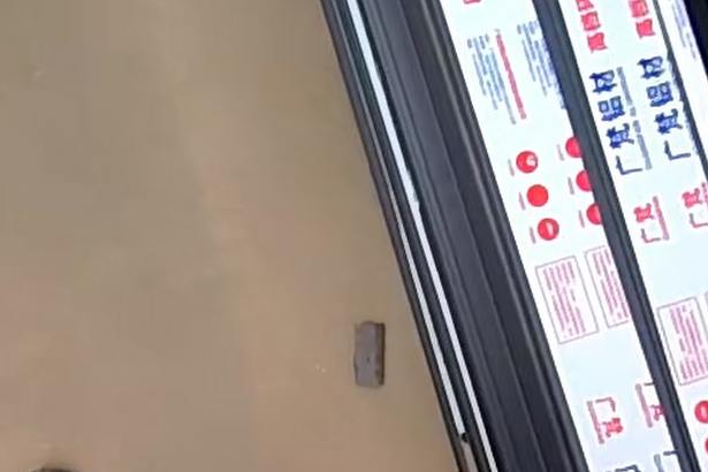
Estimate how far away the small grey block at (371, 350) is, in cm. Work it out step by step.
Endpoints: (369, 320), (368, 388)
True span: about 7.4 cm
Span in the image = sqrt((369 - 368)^2 + (388 - 320)^2) = 68 px
Focal length: about 880 px
Depth = focal length * true span / span in the image = 880 * 7.4 / 68 = 95.8 cm
